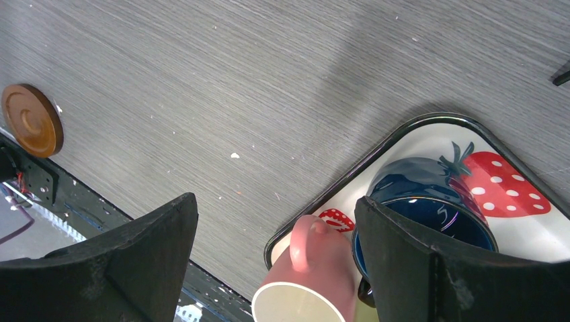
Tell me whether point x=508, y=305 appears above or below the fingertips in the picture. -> below
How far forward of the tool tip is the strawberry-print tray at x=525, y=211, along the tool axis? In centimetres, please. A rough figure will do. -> 4 cm
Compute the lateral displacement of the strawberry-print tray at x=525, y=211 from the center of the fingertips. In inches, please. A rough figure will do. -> right 8 in
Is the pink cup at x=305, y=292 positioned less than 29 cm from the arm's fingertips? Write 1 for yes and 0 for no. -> 1
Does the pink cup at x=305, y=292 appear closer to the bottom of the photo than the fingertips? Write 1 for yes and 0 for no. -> 1
